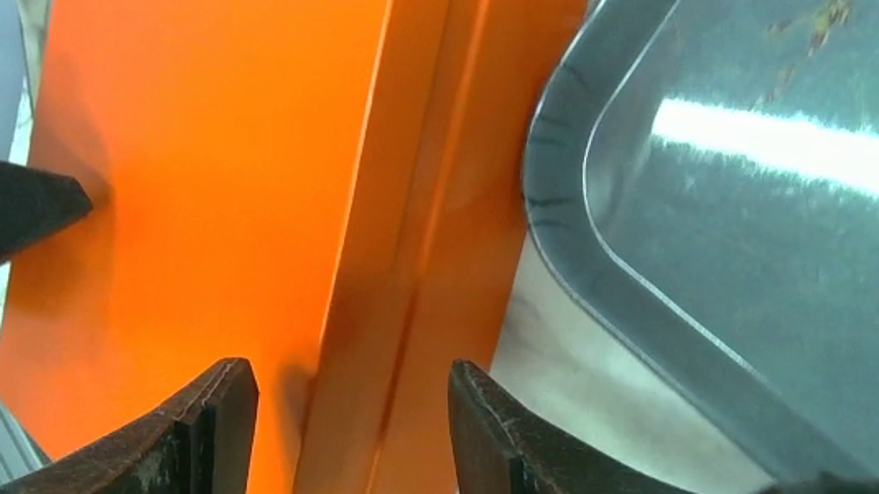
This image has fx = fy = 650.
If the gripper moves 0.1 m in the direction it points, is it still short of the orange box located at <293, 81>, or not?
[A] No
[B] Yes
A

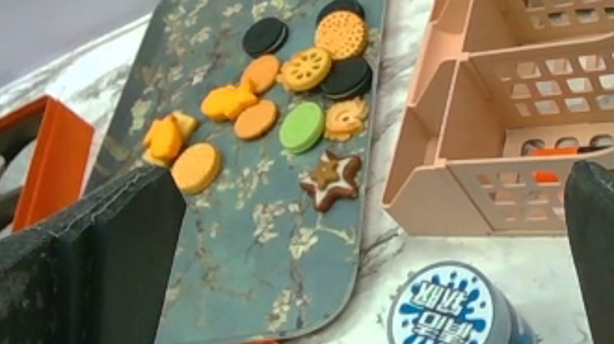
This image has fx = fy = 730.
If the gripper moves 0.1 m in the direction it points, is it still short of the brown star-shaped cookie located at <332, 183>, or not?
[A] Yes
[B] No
A

